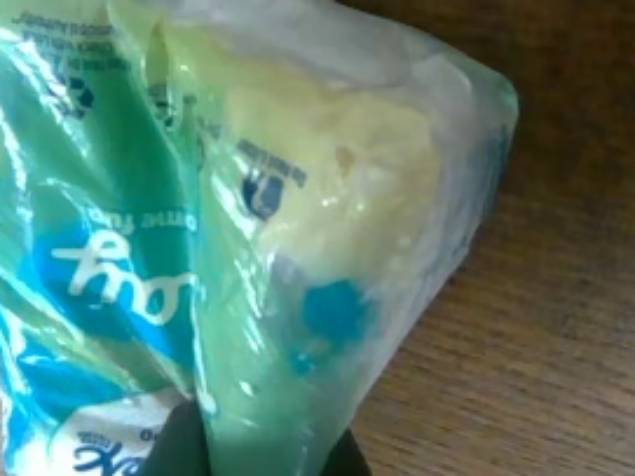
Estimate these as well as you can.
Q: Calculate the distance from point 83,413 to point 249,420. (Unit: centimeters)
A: Approx. 3.7 cm
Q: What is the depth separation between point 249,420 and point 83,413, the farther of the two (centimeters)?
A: Approx. 2.8 cm
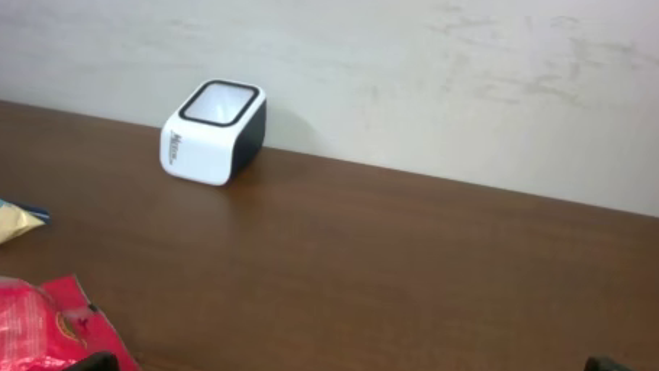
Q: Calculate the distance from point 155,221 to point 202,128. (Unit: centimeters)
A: Approx. 12.2 cm
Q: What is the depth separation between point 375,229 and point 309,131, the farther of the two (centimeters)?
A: Approx. 15.5 cm
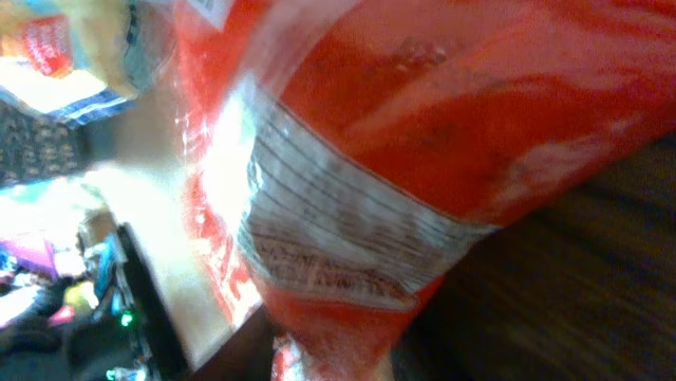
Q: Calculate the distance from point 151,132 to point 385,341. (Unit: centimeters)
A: Approx. 28.7 cm
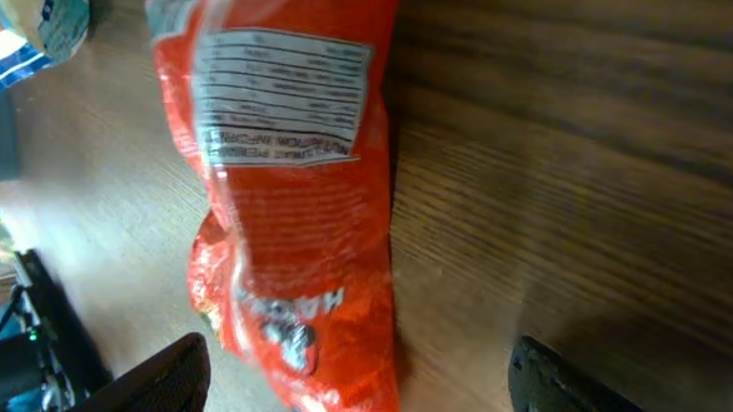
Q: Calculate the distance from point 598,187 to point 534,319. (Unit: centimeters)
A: Approx. 3.5 cm
